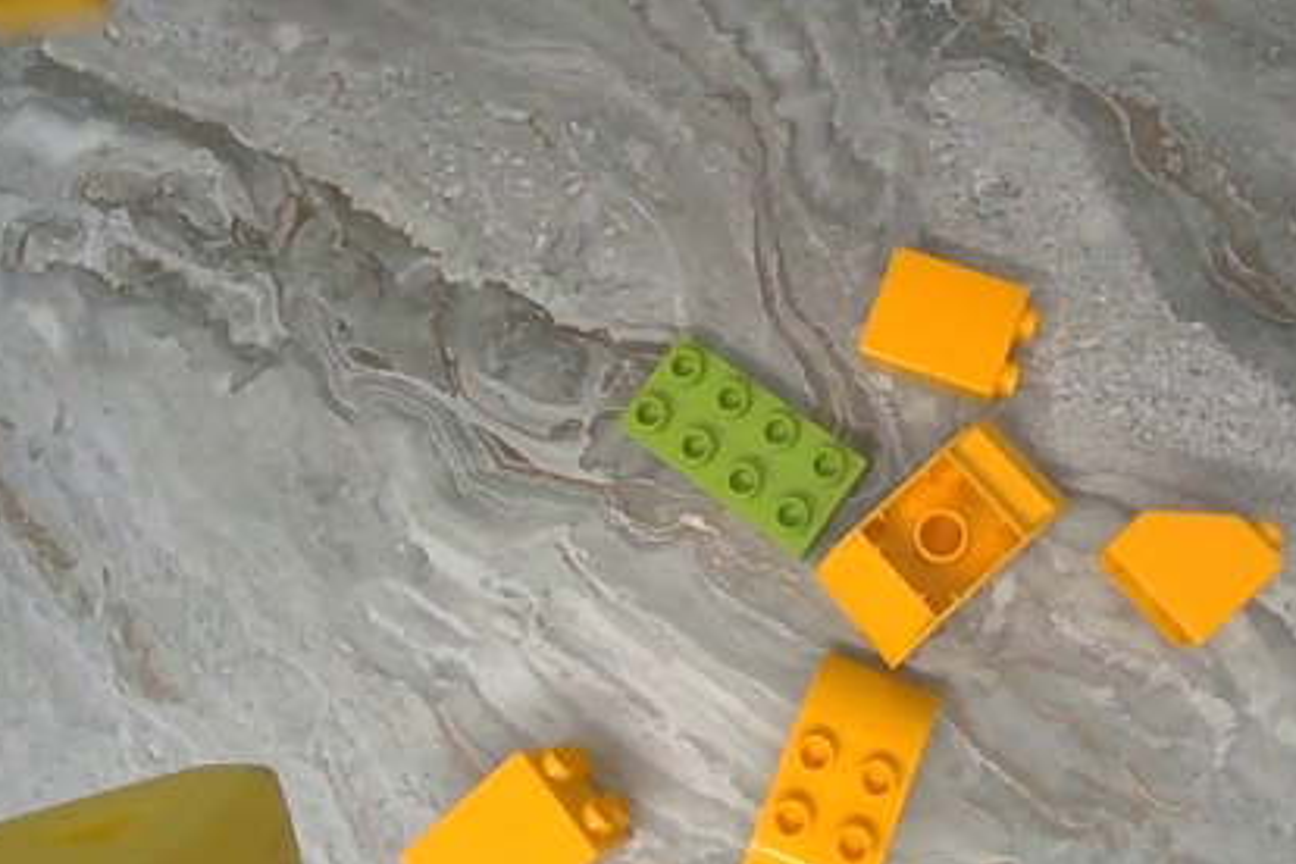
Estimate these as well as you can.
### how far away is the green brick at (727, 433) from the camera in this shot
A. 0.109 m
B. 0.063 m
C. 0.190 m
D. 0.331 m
D.

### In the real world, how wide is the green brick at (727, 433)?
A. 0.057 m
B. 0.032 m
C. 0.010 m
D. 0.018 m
B.

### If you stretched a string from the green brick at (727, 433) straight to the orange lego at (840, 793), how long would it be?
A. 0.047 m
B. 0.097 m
B.

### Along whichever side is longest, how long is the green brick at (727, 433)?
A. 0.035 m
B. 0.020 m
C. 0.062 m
C.

